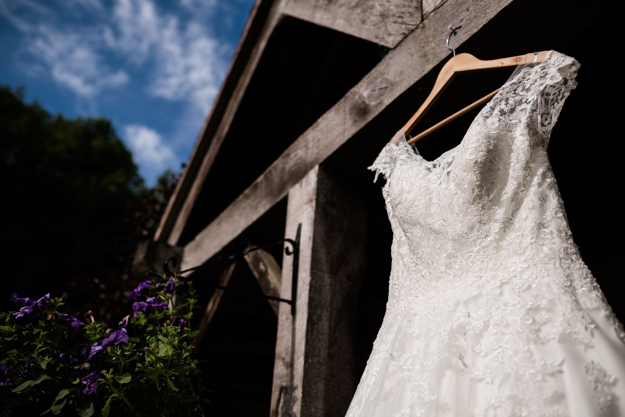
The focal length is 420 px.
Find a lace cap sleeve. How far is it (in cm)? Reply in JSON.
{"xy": [534, 95], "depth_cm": 75.5}
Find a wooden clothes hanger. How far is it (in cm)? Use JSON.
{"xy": [451, 74], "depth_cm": 87.3}
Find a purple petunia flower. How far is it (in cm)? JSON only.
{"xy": [32, 306], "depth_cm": 83.0}
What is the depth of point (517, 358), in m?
0.627
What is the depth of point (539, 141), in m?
0.766
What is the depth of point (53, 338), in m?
0.800
